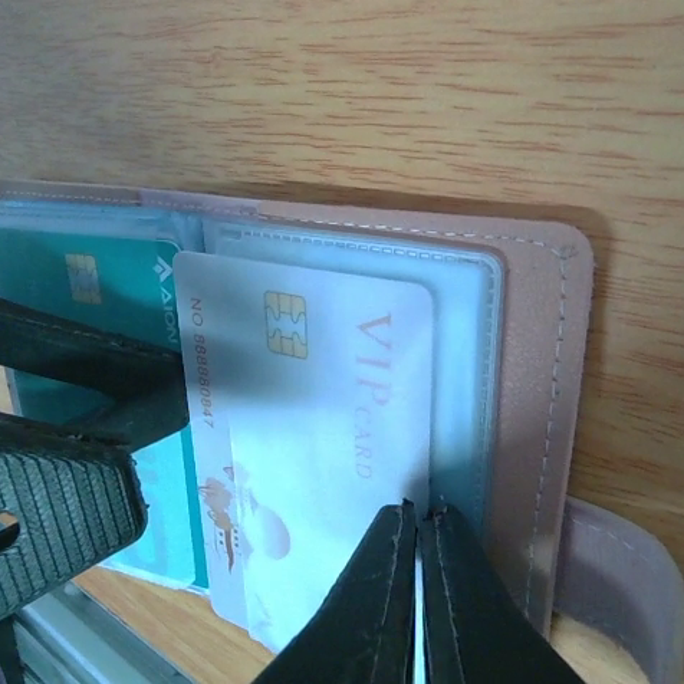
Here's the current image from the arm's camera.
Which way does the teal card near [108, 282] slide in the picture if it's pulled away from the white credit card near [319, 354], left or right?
Left

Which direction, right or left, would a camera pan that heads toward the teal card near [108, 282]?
Left

